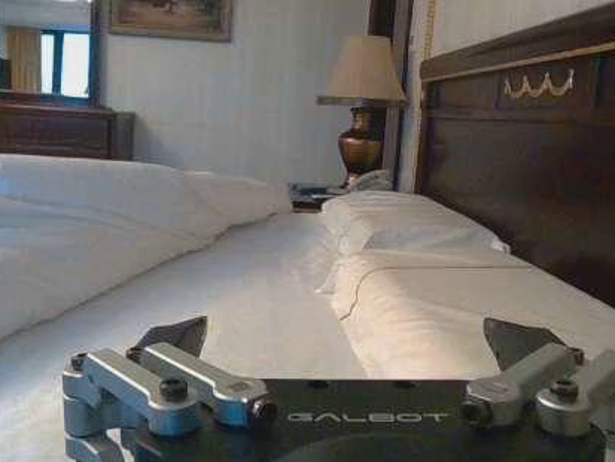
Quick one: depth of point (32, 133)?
3.44m

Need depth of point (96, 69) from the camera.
3.81m

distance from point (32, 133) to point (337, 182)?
1.96m

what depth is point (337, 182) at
4.09m

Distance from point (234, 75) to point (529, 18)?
2.68m

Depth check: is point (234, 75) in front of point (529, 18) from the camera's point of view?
no

